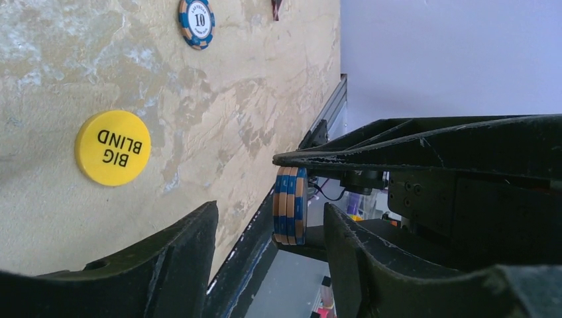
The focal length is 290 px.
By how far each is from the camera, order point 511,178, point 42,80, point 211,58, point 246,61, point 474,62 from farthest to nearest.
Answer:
1. point 474,62
2. point 246,61
3. point 211,58
4. point 42,80
5. point 511,178

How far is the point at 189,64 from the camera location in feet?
0.782

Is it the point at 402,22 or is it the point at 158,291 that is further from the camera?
the point at 402,22

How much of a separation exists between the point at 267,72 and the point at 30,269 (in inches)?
11.63

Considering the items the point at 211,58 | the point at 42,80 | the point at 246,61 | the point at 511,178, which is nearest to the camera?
the point at 511,178

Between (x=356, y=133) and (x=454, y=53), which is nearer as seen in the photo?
(x=356, y=133)

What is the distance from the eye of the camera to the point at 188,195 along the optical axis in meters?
0.263

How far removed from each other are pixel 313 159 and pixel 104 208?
146 mm

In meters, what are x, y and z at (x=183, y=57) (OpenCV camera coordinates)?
(-0.083, -0.085, 0.231)

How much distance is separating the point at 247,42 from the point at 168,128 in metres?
0.144

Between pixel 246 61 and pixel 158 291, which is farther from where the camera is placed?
pixel 246 61

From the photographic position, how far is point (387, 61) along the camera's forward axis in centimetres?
66.6

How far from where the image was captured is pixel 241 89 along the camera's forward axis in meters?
0.316

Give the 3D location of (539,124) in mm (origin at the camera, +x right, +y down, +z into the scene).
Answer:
(89, -13, 98)

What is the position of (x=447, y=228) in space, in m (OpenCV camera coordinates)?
(0.073, 0.031, 0.128)

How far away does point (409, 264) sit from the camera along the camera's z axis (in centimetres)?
7.2

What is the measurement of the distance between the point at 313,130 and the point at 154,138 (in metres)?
0.391

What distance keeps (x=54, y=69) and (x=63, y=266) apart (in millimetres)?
115

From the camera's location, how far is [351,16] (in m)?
0.634

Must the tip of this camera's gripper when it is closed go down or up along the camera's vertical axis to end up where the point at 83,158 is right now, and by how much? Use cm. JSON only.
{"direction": "up", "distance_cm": 2.6}

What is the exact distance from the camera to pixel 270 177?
1.387 ft

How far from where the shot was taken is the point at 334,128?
69.9 cm

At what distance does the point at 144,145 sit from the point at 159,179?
1.42 inches

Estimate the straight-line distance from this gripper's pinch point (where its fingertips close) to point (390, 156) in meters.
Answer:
0.065

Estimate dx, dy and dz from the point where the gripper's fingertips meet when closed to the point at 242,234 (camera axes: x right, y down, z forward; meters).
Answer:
(-0.048, 0.071, 0.221)

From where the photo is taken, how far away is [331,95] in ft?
2.166

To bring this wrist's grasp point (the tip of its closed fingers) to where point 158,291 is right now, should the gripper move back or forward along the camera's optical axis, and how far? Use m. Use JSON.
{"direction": "back", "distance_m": 0.074}
